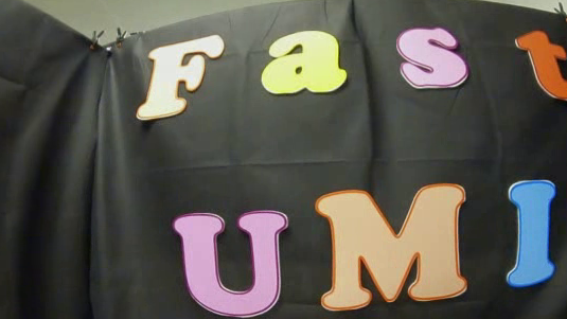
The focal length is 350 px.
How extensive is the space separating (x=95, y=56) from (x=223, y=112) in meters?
0.576

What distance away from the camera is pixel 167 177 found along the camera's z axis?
846 mm

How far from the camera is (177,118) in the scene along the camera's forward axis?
904mm

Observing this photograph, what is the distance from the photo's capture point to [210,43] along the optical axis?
983 mm

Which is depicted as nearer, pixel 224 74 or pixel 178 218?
pixel 178 218

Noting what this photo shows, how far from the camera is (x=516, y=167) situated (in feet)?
2.296

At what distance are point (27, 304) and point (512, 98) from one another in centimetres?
138.9

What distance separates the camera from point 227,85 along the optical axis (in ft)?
2.989

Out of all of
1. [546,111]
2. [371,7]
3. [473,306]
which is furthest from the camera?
[371,7]

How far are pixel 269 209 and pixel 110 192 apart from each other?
466 mm

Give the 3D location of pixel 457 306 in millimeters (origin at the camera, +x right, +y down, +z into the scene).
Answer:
(402, 360, 628)

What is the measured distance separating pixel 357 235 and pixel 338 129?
28.8 cm

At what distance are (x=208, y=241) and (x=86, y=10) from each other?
1708 mm

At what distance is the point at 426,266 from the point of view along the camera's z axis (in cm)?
66.1

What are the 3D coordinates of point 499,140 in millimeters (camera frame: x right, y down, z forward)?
(537, -78, 728)

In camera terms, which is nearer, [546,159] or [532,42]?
[546,159]

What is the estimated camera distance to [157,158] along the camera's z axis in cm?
87.2

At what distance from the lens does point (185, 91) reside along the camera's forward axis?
36.72 inches

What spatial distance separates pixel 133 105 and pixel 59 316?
0.719 meters

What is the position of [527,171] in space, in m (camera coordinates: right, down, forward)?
(0.608, 0.002, 0.692)

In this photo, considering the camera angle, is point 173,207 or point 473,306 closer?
point 473,306

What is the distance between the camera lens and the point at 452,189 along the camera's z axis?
27.68 inches

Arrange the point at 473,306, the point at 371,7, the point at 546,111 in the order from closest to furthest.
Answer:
the point at 473,306, the point at 546,111, the point at 371,7
